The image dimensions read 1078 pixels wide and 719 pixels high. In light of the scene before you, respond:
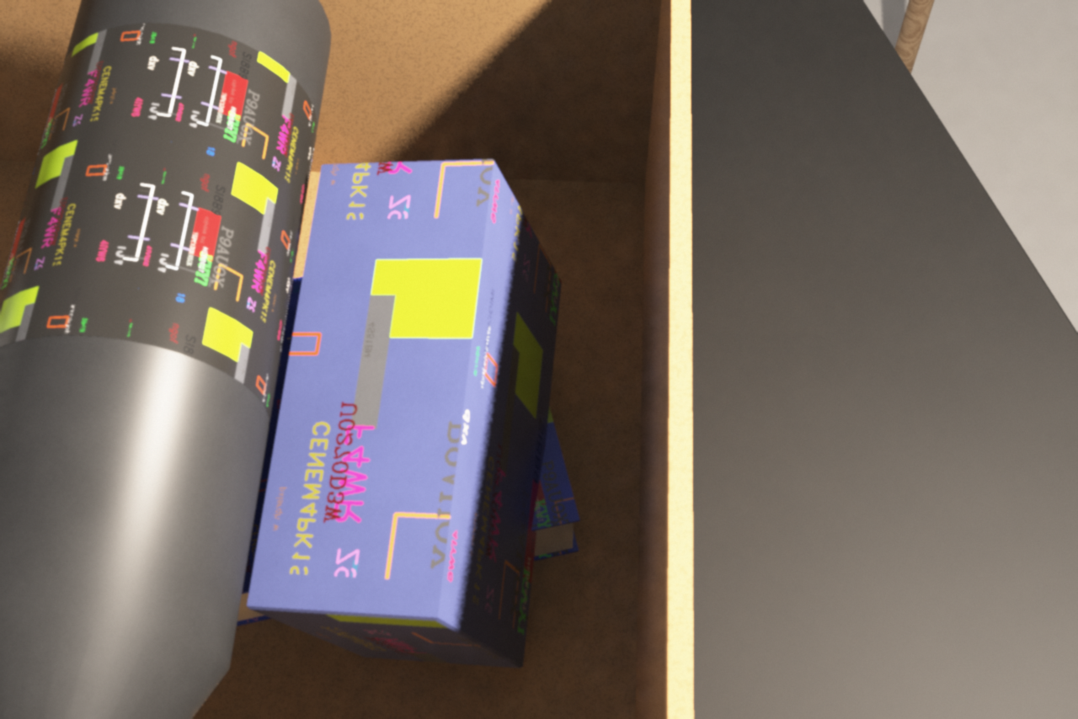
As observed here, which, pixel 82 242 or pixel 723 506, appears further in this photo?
pixel 723 506

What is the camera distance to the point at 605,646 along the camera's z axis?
0.498 metres

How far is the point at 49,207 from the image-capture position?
1.350 ft

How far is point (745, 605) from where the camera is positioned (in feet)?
1.669

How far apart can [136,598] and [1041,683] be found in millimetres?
322

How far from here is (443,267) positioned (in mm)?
432

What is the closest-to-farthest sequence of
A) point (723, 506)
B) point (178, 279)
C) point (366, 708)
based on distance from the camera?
point (178, 279) < point (366, 708) < point (723, 506)

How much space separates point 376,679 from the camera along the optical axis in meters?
0.493

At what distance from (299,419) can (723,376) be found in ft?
0.664

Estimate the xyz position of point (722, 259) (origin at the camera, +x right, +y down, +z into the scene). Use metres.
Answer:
(0.079, -0.043, 0.590)

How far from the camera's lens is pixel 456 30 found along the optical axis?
0.534m

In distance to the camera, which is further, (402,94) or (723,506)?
(402,94)

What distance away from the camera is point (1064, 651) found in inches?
19.62

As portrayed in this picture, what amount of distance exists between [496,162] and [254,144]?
0.183 metres

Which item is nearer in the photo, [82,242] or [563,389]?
[82,242]

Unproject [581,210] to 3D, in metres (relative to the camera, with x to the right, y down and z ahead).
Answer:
(0.019, -0.066, 0.601)

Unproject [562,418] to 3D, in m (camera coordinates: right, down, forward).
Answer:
(0.009, 0.024, 0.547)

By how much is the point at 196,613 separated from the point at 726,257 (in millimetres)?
304

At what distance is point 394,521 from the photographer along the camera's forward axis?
1.332 feet

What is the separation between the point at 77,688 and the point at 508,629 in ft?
0.514

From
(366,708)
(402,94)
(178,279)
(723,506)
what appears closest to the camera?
(178,279)

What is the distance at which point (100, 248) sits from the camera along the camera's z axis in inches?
15.64

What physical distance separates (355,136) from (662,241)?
20.8cm
